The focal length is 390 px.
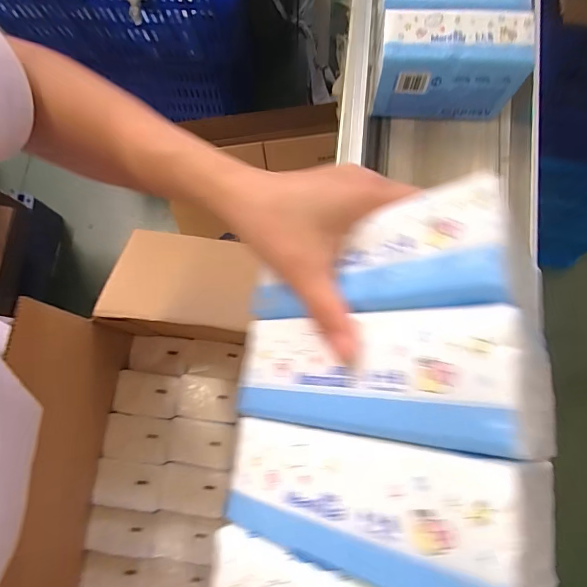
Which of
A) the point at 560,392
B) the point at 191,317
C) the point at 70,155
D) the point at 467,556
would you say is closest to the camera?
the point at 467,556

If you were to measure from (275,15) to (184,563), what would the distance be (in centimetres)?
161.4

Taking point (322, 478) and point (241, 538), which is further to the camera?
point (241, 538)

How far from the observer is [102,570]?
517 mm

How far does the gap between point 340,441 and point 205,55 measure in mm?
1122

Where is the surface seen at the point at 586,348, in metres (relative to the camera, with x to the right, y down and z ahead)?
(1.007, 0.190, 1.365)

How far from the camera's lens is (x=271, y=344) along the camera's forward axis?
0.220 meters

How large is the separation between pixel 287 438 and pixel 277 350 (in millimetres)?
46

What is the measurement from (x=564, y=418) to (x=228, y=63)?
1.560 metres

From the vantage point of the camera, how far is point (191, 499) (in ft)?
1.686

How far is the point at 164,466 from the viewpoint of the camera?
1.720ft

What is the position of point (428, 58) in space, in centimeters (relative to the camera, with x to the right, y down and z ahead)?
(12.5, -21.8, 36.4)

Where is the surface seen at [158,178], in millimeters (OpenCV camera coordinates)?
(-82, -70, 237)

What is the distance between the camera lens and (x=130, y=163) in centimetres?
23.9

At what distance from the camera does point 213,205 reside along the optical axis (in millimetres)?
219

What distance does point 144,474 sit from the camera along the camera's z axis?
52.0 centimetres

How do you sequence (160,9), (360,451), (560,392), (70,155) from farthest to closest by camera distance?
(560,392), (160,9), (70,155), (360,451)

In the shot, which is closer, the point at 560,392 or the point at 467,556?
the point at 467,556

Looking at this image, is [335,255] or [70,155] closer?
[335,255]

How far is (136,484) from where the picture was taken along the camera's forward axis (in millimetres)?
516

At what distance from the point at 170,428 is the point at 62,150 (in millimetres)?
391

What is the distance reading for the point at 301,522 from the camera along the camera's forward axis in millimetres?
185

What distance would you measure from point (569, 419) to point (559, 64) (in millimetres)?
1213
